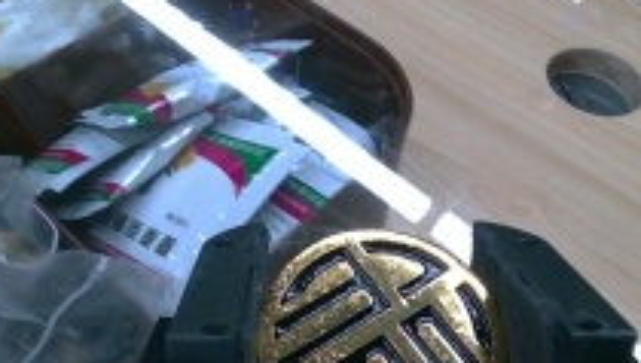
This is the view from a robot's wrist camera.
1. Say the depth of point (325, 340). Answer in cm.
8.7
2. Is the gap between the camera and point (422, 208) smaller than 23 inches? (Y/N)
Y
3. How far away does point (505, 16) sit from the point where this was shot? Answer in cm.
37.2
